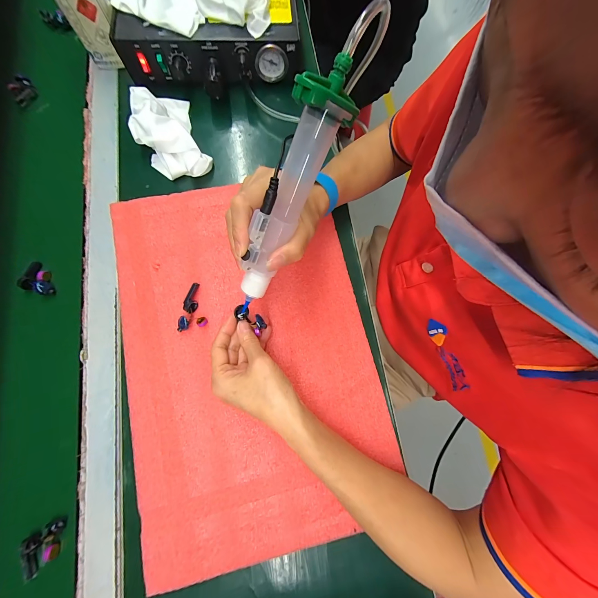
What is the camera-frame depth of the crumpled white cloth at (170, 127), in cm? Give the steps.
Edges: (135, 86), (173, 180)
Real span across the line of sight ≈ 13.2 cm
Span in the image = √((173 - 135)² + (180 - 86)²) = 101 px
Focal length ≈ 260 px
Distance from the camera = focal length · real span / span in the image = 260 · 13.2 / 101 = 34.0 cm
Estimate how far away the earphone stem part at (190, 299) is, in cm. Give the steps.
Edges: (193, 283), (190, 313)
Real span across the line of sight ≈ 3.5 cm
Span in the image = √((193 - 190)² + (313 - 283)²) = 30 px
Distance from the camera = focal length · real span / span in the image = 260 · 3.5 / 30 = 30.3 cm
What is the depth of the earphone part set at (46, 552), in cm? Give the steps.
Edges: (66, 516), (25, 580)
Real span across the line of sight ≈ 7.3 cm
Span in the image = √((66 - 25)² + (580 - 516)²) = 76 px
Distance from the camera = focal length · real span / span in the image = 260 · 7.3 / 76 = 25.0 cm
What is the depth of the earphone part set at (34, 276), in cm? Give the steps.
Edges: (17, 285), (54, 286)
Real span across the line of sight ≈ 4.3 cm
Span in the image = √((54 - 17)² + (286 - 285)²) = 37 px
Distance from the camera = focal length · real span / span in the image = 260 · 4.3 / 37 = 30.2 cm
